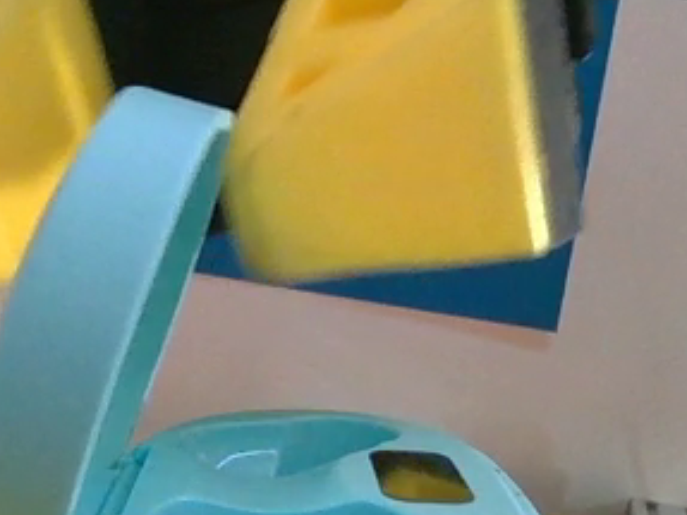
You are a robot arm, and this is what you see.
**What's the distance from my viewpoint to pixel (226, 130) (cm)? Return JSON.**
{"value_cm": 9.0}

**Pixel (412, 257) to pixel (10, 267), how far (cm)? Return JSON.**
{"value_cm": 6.0}

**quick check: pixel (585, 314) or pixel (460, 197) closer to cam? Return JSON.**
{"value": "pixel (460, 197)"}

